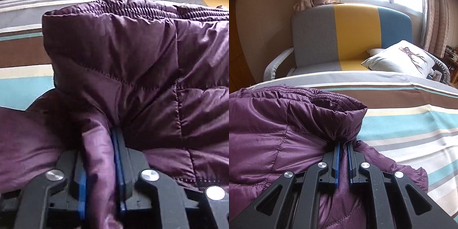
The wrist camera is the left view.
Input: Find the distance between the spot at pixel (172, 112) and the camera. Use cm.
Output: about 10.7 centimeters
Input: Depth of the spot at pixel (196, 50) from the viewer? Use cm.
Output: about 11.5 centimeters
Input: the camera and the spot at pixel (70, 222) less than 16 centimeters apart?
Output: yes
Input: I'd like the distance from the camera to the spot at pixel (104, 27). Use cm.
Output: about 10.5 centimeters
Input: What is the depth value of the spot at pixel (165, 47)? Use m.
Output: about 0.113 meters
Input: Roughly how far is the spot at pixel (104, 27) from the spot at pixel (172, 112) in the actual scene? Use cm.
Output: about 5.7 centimeters
